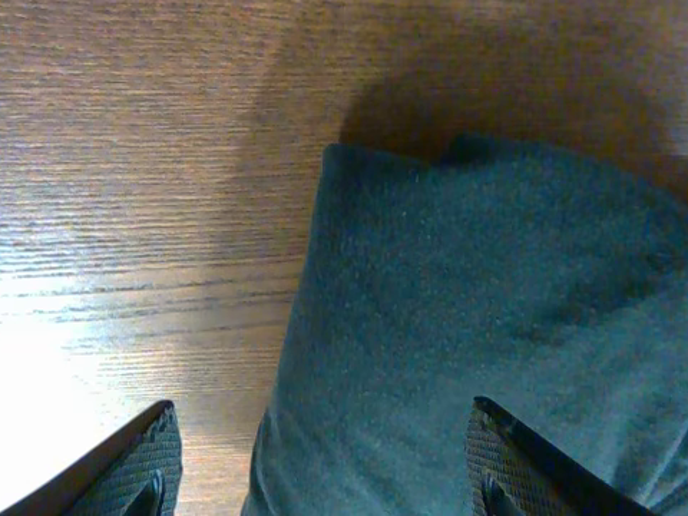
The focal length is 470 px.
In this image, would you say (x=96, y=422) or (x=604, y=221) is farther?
(x=96, y=422)

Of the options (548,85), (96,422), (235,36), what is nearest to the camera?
(235,36)

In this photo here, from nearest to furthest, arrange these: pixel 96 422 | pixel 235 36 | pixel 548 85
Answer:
pixel 235 36 < pixel 548 85 < pixel 96 422

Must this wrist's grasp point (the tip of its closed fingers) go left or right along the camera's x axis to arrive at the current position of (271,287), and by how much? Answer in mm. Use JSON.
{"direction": "left", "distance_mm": 23}

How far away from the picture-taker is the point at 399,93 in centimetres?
14.7

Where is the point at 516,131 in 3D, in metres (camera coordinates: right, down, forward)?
(0.058, -0.043, 0.159)

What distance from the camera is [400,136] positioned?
15.4cm

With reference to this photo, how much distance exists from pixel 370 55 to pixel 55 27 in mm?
89

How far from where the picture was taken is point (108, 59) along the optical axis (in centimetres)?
13.0

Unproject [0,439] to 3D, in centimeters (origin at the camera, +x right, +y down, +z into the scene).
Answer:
(-14.5, 7.6, 18.9)

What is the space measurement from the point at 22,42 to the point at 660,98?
201 mm

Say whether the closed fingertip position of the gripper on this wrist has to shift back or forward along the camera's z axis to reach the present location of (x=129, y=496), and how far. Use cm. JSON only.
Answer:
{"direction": "back", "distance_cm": 2.4}

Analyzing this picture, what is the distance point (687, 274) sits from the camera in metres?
0.163

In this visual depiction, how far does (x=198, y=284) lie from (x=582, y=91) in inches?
5.83

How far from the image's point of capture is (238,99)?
0.141 m

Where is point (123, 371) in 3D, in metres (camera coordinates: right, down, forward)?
(-0.088, 0.045, 0.182)

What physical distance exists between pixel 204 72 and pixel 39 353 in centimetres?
12.4

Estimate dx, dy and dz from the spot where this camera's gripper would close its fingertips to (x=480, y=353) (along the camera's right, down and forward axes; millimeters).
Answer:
(50, -2, 62)

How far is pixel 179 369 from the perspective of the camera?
0.608 feet

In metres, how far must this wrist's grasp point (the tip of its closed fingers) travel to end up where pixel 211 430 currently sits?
0.129

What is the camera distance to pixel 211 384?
0.628ft

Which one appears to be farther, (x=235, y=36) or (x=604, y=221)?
(x=604, y=221)

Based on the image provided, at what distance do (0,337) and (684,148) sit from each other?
0.260 m

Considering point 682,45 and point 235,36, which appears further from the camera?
point 682,45

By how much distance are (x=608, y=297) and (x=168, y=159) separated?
0.504ft

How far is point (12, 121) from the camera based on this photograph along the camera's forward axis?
0.134m

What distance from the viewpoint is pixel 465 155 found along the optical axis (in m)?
0.147
